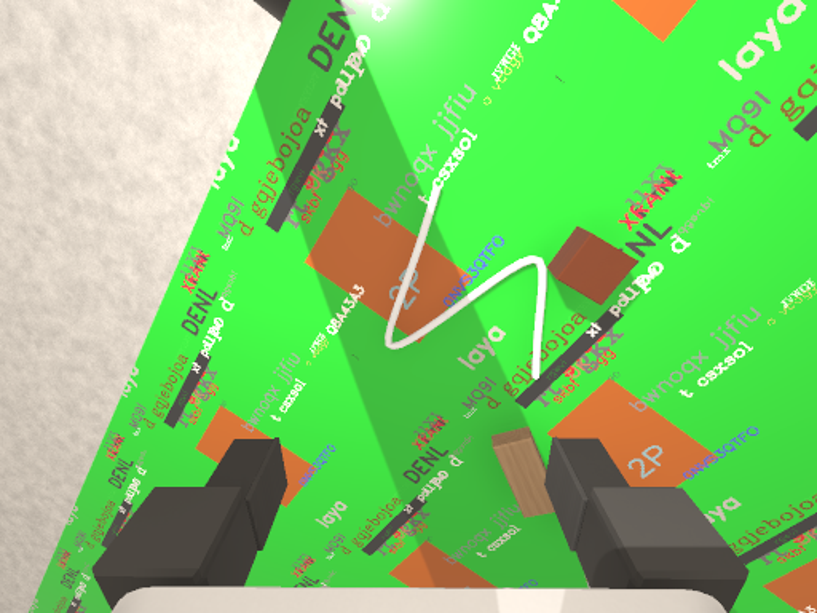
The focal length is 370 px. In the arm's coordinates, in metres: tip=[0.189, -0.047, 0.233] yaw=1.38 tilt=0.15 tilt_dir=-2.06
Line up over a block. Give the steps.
Block: at (591, 265)
Spot straight below the gripper: (446, 296)
Error right in the picture ≈ 0.086 m
Error up in the picture ≈ 0.033 m
Picture right, in the arm's axes = (cos(yaw), sin(yaw)) = (cos(1.38), sin(1.38)) = (0.190, 0.982)
Picture up, in the arm's axes = (-sin(yaw), cos(yaw)) = (-0.982, 0.190)
Move = error right · picture right + error up · picture up = 0.086 · (0.190, 0.982) + 0.033 · (-0.982, 0.190) = (-0.016, 0.091) m
Target = tip + move = (0.189, -0.047) + (-0.016, 0.091) = (0.173, 0.044) m
Length of the move = √((-0.016)² + 0.091²) = 0.092 m
Lined up before the move (within 0.02 m)? 0.092 ≥ 0.02, so no
